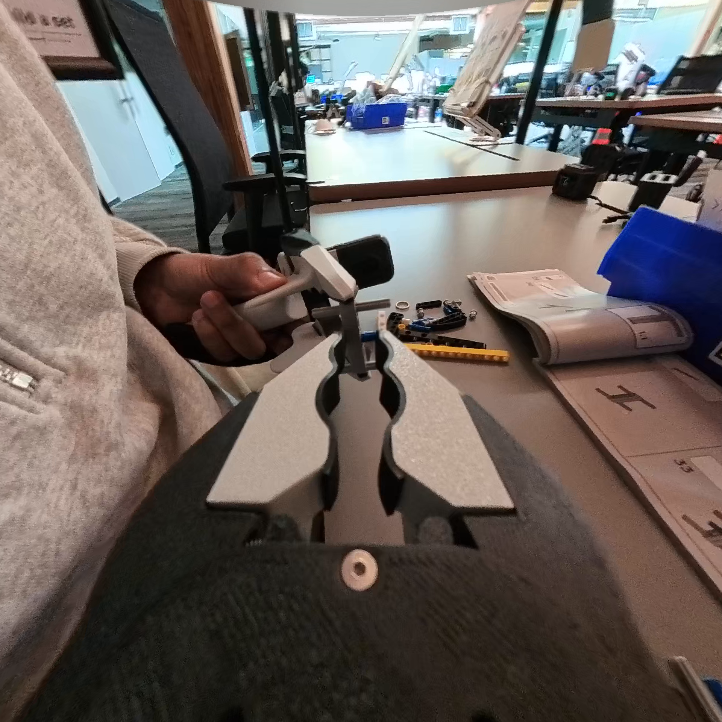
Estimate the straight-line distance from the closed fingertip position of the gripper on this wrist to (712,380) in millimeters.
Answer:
305

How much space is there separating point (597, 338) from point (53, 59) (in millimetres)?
749

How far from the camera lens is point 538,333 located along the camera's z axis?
26.7cm

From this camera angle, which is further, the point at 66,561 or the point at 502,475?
the point at 66,561

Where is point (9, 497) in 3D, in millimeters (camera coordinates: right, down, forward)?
(-121, 47, 104)

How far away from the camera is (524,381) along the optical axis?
262 millimetres

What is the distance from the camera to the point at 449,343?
29.4cm

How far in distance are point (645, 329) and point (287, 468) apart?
0.325 m

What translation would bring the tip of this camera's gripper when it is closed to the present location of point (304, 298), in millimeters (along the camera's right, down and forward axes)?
(-45, -35, 88)

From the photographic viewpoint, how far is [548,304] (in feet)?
1.058

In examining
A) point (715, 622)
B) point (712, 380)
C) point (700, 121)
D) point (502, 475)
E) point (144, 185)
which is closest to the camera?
point (502, 475)

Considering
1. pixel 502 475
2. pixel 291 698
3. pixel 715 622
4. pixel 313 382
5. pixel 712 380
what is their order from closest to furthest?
pixel 291 698 → pixel 502 475 → pixel 313 382 → pixel 715 622 → pixel 712 380

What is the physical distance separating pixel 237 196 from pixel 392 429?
1.919 meters

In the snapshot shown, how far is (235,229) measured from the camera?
1021mm

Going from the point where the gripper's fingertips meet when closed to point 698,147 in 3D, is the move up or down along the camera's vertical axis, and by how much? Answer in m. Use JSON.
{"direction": "up", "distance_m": 1.053}

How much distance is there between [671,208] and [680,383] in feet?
1.852

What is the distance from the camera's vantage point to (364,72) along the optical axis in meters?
4.624

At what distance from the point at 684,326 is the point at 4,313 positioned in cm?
44.0

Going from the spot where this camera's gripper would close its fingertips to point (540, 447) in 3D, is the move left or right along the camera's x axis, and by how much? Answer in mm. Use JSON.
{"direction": "right", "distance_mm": 127}

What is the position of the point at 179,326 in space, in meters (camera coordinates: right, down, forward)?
(-0.139, -0.026, 0.231)

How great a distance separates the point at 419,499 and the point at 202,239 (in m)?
1.167

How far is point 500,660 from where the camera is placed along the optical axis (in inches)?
1.61

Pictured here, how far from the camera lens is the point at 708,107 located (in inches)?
70.31

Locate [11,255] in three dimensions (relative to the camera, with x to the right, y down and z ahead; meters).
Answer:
(-0.142, -0.043, 0.123)

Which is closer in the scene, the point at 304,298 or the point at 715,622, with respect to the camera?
the point at 715,622

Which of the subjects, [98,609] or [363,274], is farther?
[363,274]

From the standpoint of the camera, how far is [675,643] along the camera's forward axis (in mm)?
137
